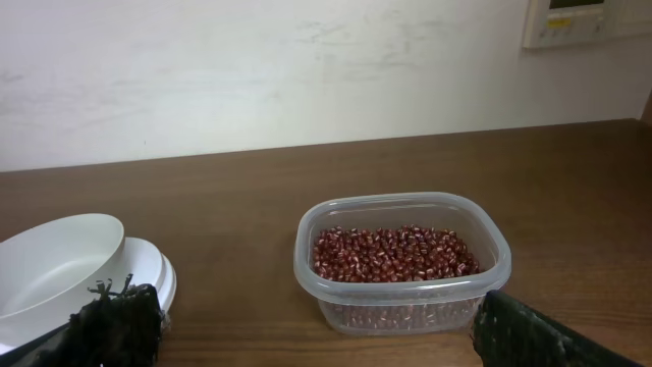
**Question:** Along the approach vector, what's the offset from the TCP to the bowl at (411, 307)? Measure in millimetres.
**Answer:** Around 106 mm to go.

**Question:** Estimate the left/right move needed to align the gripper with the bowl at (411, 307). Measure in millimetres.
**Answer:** That's 62 mm to the right.

